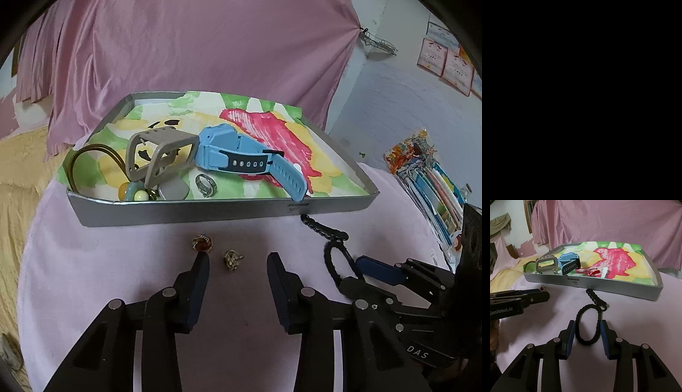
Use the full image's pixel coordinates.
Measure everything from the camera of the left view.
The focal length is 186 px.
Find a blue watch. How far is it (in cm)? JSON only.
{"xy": [237, 153], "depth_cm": 14.8}
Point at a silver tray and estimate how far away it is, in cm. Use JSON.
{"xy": [187, 212], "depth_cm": 12.6}
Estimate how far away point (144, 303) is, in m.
0.070
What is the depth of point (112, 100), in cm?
52.0
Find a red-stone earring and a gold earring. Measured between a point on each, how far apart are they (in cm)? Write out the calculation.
Red-stone earring: at (202, 242), depth: about 12.8 cm
Gold earring: at (232, 260), depth: about 12.7 cm
Offset in the image plane: about 2.4 cm
Depth offset = 12.8 - 12.7 = 0.1 cm
Straight-line distance = sqrt(offset in the image plane^2 + depth offset^2) = sqrt(2.4^2 + 0.1^2) = 2.4 cm
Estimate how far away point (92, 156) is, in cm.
12.5
